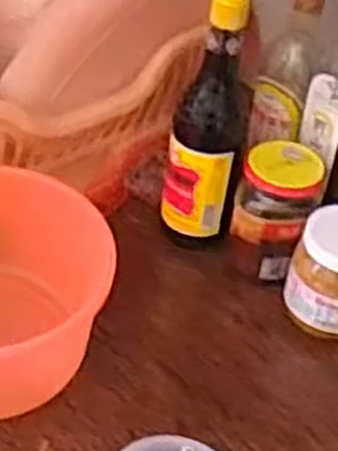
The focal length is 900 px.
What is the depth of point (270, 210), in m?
0.793
